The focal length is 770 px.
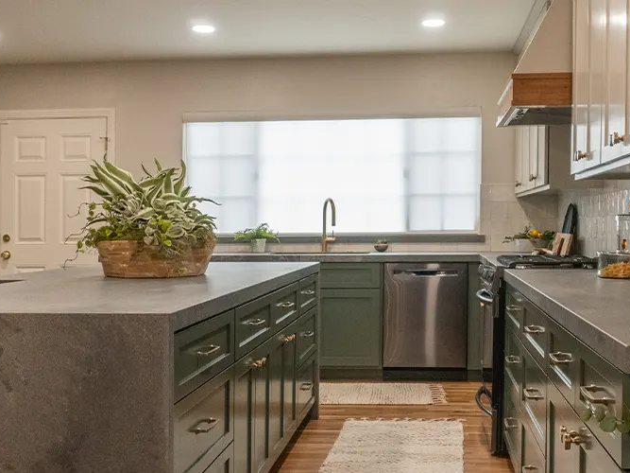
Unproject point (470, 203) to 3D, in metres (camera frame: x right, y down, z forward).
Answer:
(1.19, -0.25, 5.83)

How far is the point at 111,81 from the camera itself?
6.20 m

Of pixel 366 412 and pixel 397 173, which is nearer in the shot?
pixel 366 412

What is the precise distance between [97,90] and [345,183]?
2114 millimetres

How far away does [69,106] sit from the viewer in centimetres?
627

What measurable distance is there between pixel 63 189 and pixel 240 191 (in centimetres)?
146

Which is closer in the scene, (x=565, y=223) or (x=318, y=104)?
(x=565, y=223)

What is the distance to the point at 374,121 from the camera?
19.5 feet

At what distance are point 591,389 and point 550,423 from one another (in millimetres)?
617

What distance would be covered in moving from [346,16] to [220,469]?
332 centimetres

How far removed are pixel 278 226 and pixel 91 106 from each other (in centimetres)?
178

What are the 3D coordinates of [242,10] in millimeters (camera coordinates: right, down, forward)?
(-441, -1373, 4718)

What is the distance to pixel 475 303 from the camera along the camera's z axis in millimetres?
5129

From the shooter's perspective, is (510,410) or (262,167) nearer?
(510,410)

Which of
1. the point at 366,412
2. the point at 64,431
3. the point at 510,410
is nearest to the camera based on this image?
the point at 64,431

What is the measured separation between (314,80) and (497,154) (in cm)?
151

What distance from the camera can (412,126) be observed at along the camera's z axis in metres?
5.88

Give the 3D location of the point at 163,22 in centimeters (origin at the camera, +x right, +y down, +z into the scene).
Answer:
(-97, -137, 500)

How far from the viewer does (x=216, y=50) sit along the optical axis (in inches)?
227

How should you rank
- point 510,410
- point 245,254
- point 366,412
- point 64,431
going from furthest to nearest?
point 245,254
point 366,412
point 510,410
point 64,431

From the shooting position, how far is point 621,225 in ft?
11.5

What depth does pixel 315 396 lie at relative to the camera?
407cm

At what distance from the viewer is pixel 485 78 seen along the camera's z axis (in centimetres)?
574
